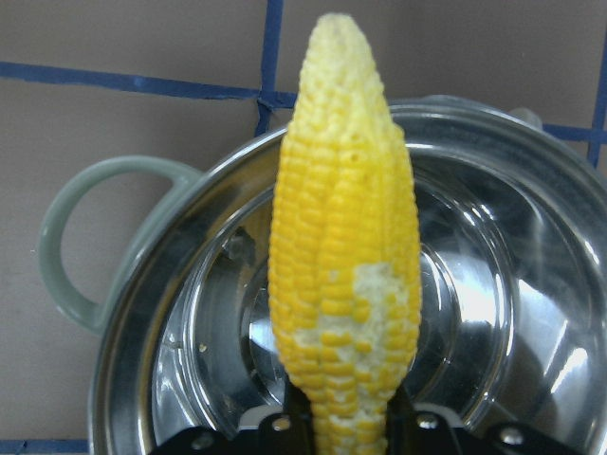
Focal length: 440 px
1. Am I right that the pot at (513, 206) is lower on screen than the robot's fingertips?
No
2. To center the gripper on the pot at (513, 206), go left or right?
Right
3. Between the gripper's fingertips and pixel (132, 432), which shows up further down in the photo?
Pixel (132, 432)
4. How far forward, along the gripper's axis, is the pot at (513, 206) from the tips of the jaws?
Approx. 0.042 m
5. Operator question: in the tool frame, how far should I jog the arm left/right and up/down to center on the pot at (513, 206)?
0.080 m to the right; 0.064 m up
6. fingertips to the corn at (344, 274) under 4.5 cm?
No
